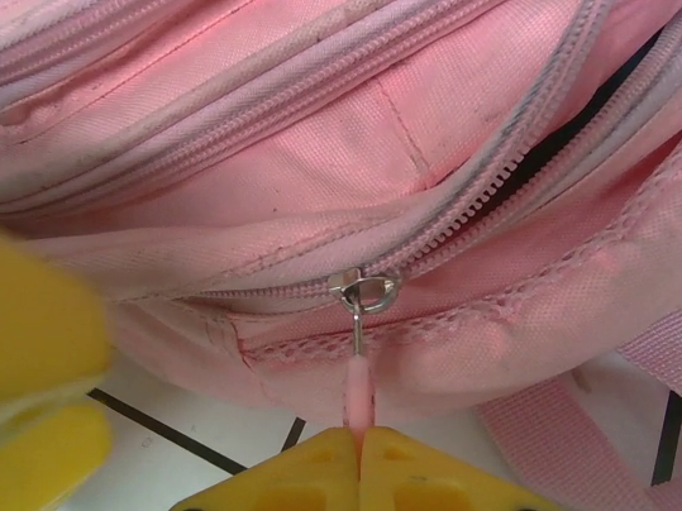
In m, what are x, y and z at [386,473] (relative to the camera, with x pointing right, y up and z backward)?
(0.007, -0.032, -0.071)

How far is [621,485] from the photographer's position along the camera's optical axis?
123 mm

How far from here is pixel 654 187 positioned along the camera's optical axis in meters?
0.103

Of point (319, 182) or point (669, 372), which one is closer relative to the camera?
point (319, 182)

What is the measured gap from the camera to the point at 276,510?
0.070 meters

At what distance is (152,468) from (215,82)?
13.1 centimetres

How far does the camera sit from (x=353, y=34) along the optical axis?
0.102m

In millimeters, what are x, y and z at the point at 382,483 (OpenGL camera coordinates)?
(6, -32, -68)

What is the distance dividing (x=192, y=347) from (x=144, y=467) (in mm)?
70

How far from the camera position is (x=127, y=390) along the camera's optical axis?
0.617ft

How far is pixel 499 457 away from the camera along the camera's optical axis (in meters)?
0.137

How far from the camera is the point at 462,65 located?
102 mm

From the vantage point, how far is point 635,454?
12.7 cm

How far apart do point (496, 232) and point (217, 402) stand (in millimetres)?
115

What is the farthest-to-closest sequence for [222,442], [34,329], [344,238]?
[222,442] → [344,238] → [34,329]

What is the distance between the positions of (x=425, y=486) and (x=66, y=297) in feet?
0.185

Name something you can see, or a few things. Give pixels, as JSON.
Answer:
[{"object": "zip ring", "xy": [372, 291]}]

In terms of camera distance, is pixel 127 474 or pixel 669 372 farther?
pixel 127 474
